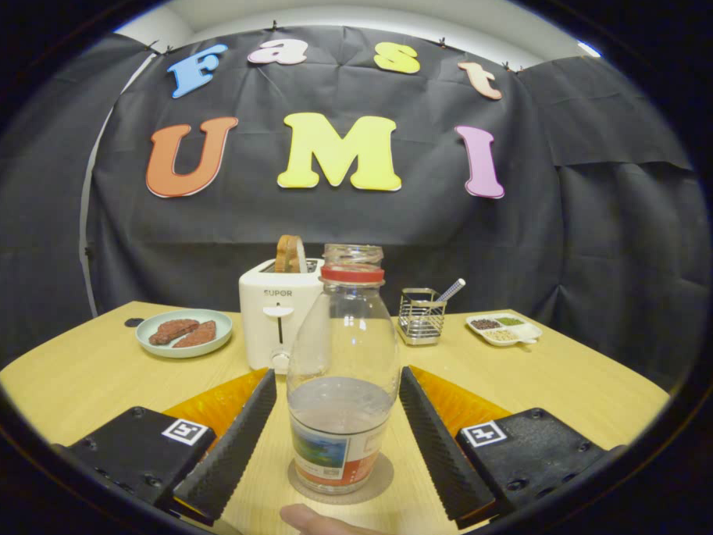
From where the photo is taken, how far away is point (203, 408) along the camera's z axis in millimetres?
81

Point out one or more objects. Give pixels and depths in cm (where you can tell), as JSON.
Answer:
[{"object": "clear glass cup", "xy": [354, 254]}, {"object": "wooden table", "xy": [83, 383]}, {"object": "green plate", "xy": [183, 332], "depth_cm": 40.4}, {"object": "round coaster", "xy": [381, 484]}, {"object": "white toaster", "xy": [272, 320], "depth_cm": 31.9}, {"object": "divided white dish", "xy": [504, 329], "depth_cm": 46.0}]

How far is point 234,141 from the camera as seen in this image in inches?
24.22

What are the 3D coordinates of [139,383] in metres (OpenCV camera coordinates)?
(-0.313, 0.193, 0.230)

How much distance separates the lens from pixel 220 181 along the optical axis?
0.62 metres

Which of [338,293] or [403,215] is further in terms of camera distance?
[403,215]

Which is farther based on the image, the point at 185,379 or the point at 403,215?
the point at 403,215

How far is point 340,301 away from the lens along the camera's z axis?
4.79 inches

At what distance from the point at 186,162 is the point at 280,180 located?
33.3 centimetres

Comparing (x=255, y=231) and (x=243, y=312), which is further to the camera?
(x=255, y=231)

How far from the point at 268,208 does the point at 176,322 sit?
1.326 ft

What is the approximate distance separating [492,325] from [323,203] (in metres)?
0.54

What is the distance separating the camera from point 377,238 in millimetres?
682

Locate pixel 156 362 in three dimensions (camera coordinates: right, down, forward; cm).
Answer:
(-32.6, 17.9, 29.6)

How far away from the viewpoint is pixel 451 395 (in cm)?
10.4

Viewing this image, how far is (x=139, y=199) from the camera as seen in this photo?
57.6cm

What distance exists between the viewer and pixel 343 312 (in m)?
0.12

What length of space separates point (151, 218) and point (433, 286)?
2.931ft
